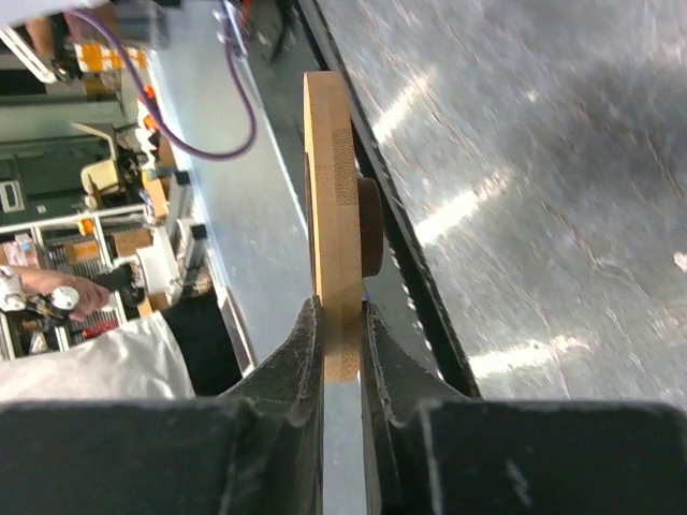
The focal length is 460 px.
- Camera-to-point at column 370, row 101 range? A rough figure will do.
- approx. 13 in
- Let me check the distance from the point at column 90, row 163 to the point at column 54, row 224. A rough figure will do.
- approx. 92 in
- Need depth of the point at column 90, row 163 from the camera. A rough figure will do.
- approx. 213 in
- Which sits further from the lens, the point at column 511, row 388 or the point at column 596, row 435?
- the point at column 511, row 388
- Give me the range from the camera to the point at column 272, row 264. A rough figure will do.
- approx. 23 in
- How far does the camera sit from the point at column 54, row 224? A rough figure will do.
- approx. 133 in
